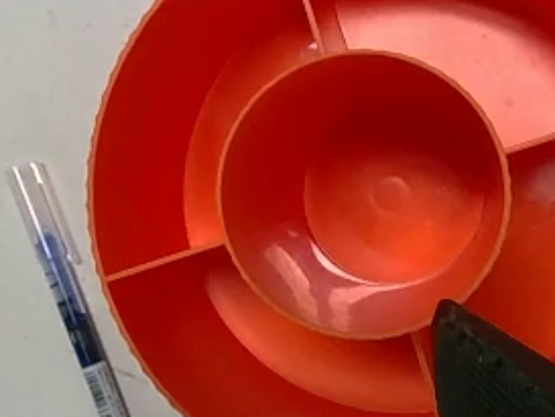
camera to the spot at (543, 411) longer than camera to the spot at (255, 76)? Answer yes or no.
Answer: No
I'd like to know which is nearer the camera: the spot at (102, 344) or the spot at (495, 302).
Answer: spot at (495, 302)
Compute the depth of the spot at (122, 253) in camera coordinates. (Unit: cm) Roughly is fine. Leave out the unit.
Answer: 22
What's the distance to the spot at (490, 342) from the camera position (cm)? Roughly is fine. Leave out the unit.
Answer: 12
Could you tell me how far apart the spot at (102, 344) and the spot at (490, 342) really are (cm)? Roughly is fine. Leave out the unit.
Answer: 22
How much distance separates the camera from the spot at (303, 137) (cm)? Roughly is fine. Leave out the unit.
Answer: 22
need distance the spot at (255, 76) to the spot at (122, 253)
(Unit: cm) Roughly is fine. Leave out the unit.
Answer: 7
